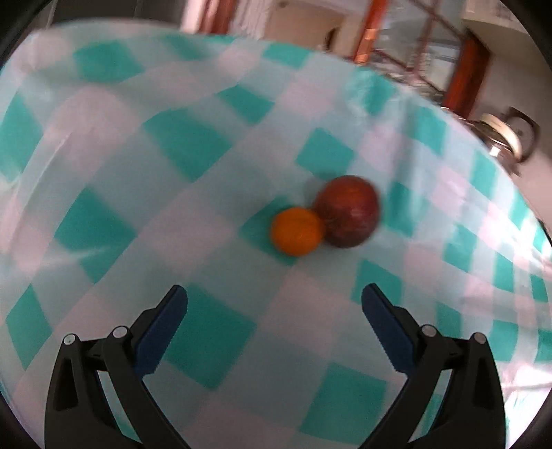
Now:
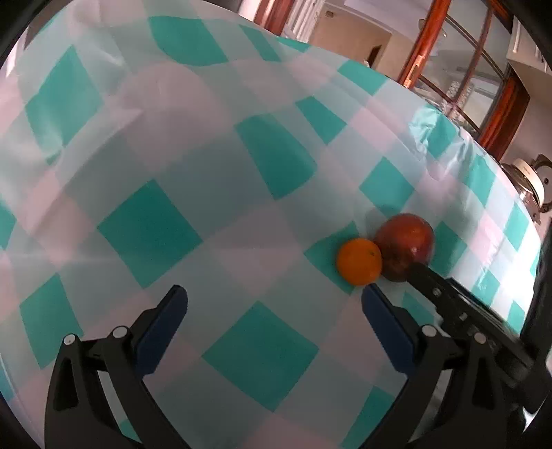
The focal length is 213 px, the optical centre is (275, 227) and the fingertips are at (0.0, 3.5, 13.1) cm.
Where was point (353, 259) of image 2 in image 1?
[289, 230]
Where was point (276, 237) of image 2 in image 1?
[204, 219]
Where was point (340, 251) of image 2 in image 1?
[273, 224]
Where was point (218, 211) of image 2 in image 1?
[145, 204]
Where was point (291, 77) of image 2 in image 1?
[213, 70]
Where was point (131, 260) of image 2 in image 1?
[84, 261]
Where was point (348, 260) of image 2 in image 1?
[283, 231]
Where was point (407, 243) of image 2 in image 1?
[348, 205]
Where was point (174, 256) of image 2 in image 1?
[116, 251]
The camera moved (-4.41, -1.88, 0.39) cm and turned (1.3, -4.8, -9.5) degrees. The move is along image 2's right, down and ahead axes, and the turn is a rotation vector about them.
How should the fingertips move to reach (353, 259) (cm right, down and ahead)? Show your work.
In image 1: (289, 230)
Lens distortion: too large to triangulate
Depth ≈ 17.1 cm
Right of the camera ≈ 6.6 cm
Down from the camera ≈ 2.8 cm
From the fingertips = (right, down, depth) - fingertips = (6.6, 2.8, 17.1) - (0.0, 3.5, 13.1) = (6.6, -0.7, 4.0) cm
If I closed now, would that point be between the fingertips? no
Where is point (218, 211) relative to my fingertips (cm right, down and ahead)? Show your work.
In image 1: (145, 204)
Lens distortion: too large to triangulate
Depth ≈ 14.2 cm
Right of the camera = (x - centre x) · depth / focal length = (218 - 275) · 14.2 / 213 = -3.8 cm
Down from the camera = (y - centre y) · depth / focal length = (211 - 227) · 14.2 / 213 = -1.1 cm
From the fingertips = (right, down, depth) - fingertips = (-3.8, -1.1, 14.2) - (0.0, 3.5, 13.1) = (-3.8, -4.6, 1.1) cm
If I closed now, would that point be between the fingertips? no
